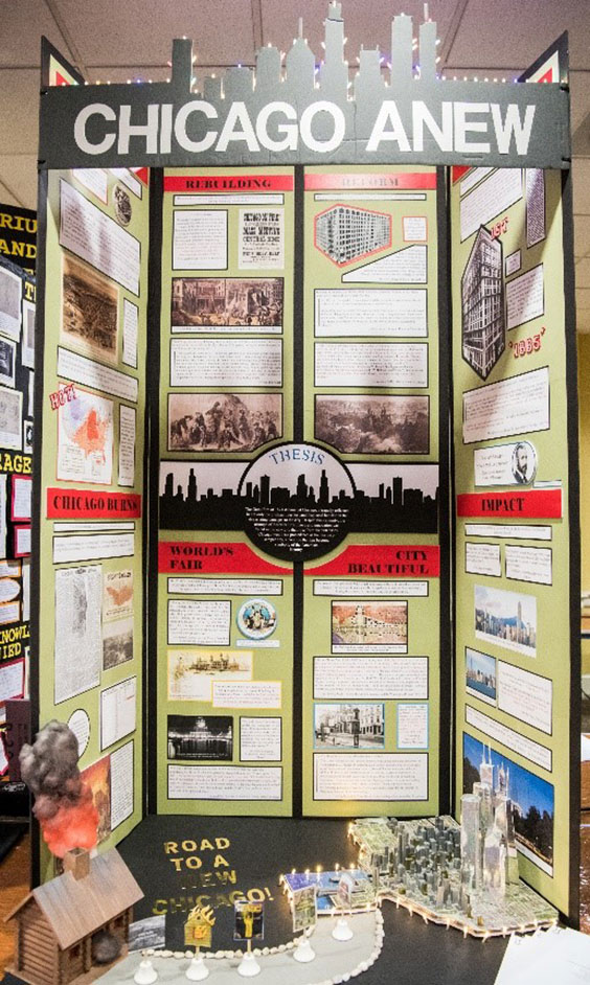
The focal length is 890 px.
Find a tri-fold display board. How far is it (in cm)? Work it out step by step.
Location: (310, 442)
Endpoints: (297, 41), (328, 812)
Size in pixels = √((328 − 297)² + (812 − 41)²) = 772 px
Physical size ≈ 178.2 cm
Distance = focal length × physical size ÷ size in pixels = 890 × 178.2 ÷ 772 = 205.4 cm
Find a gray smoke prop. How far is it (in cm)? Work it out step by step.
Location: (52, 770)
Endpoints: (48, 819), (53, 720)
Size in pixels = √((53 − 48)² + (819 − 720)²) = 99 px
Physical size ≈ 16.9 cm
Distance = focal length × physical size ÷ size in pixels = 890 × 16.9 ÷ 99 = 151.9 cm
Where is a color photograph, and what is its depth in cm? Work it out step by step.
Location: (521, 799)
Endpoints: (466, 732), (552, 872)
Size in pixels = √((552 − 466)² + (872 − 732)²) = 164 px
Physical size ≈ 32.1 cm
Distance = focal length × physical size ÷ size in pixels = 890 × 32.1 ÷ 164 = 174.2 cm
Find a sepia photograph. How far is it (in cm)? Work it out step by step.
Location: (373, 424)
Endpoints: (315, 420), (428, 428)
Size in pixels = √((428 − 315)² + (428 − 420)²) = 113 px
Physical size ≈ 26.4 cm
Distance = focal length × physical size ÷ size in pixels = 890 × 26.4 ÷ 113 = 207.9 cm
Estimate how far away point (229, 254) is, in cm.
208.8
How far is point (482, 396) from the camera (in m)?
1.95
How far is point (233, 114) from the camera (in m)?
1.53
